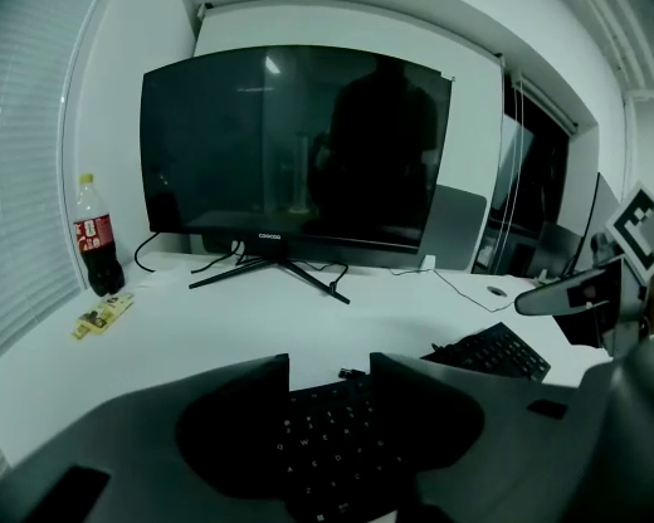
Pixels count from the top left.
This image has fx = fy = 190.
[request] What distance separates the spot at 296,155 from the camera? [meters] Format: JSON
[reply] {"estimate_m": 0.300}
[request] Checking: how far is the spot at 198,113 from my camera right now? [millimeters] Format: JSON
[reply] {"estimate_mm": 257}
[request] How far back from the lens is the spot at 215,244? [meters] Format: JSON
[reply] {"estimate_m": 0.469}
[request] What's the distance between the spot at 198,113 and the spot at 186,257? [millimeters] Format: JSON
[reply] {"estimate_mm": 380}
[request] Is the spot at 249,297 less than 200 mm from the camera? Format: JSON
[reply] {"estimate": false}
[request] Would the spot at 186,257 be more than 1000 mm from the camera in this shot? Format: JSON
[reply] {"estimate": false}
